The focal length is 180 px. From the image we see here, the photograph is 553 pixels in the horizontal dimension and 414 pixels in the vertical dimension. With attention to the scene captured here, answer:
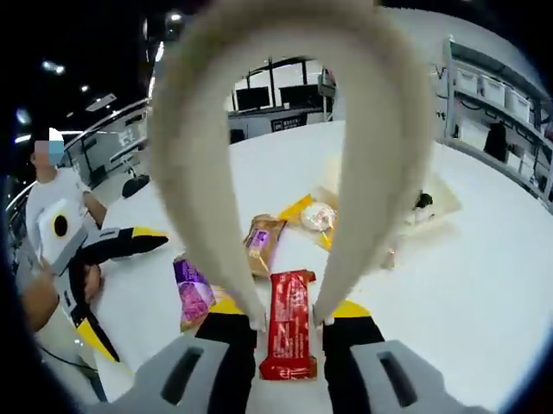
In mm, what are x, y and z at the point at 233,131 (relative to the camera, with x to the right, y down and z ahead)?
(-741, -1184, 2324)

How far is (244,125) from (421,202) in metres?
2.441

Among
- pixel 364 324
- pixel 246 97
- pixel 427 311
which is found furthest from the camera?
pixel 246 97

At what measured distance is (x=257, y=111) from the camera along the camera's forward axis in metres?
2.203

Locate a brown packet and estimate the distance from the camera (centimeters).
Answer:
(264,242), 17.1 centimeters

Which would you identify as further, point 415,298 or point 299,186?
point 299,186

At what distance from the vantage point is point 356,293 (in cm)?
13.2

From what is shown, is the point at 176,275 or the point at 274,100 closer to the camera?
the point at 176,275

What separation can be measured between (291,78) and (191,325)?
409.0cm

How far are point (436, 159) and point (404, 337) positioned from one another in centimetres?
52.5

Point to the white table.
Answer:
(450, 285)

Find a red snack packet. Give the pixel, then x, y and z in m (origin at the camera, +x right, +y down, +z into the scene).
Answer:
[289, 333], at (0.002, 0.068, 0.088)

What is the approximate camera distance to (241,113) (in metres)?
2.344

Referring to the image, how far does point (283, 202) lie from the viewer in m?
0.252

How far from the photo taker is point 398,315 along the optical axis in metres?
0.108

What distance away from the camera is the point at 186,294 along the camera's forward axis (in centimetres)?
12.3

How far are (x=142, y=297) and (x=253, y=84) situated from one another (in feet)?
16.343

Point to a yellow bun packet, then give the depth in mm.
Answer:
(314,216), 193 mm

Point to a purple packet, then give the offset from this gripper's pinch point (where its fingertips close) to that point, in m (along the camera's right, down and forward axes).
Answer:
[192, 290], offset (-0.088, 0.006, -0.002)

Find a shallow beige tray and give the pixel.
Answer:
[445, 195]

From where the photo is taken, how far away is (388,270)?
0.145m

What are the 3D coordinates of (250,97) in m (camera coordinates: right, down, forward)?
(-0.533, -1.742, 2.273)

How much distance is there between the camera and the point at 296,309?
0.101 m
